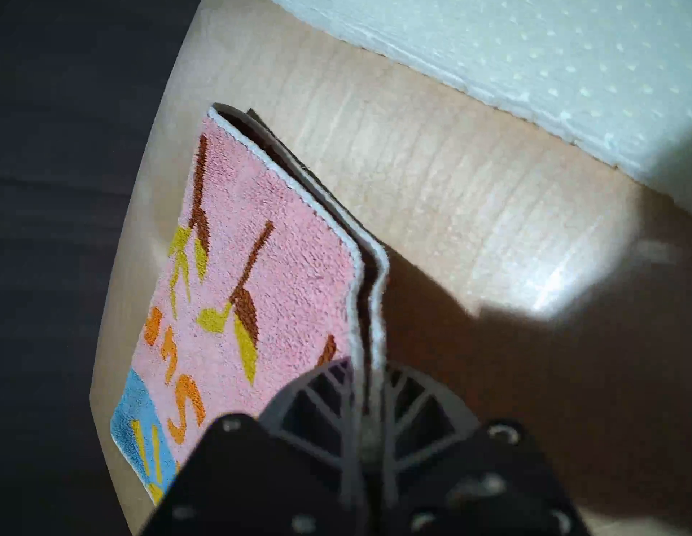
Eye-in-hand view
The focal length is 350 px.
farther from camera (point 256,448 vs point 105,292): Point 105,292
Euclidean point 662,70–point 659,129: 0.02m
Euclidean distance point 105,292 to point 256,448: 1.25m
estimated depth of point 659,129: 0.08m
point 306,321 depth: 0.17m
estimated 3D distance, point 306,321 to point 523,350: 0.10m
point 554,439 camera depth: 0.11m
